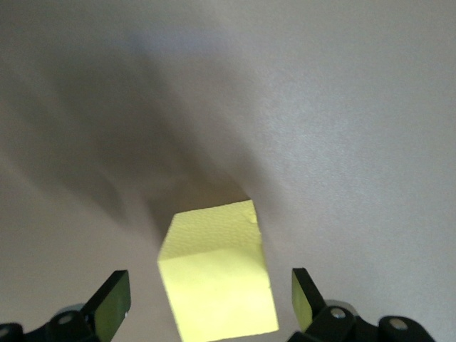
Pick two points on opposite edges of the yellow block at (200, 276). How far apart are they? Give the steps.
True size ≈ 5.6 cm
Edges: (164, 284), (265, 264)
Apparent size = √((265 − 164)² + (284 − 264)²) = 103 px
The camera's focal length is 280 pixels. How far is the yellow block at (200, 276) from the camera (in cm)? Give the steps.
Depth = focal length × true size ÷ apparent size = 280 × 5.6 ÷ 103 = 15.2 cm
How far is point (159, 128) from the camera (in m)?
0.188
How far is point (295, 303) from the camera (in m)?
0.144
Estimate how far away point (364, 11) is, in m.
0.169
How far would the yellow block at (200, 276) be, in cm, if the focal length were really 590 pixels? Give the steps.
Depth = focal length × true size ÷ apparent size = 590 × 5.6 ÷ 103 = 32.1 cm
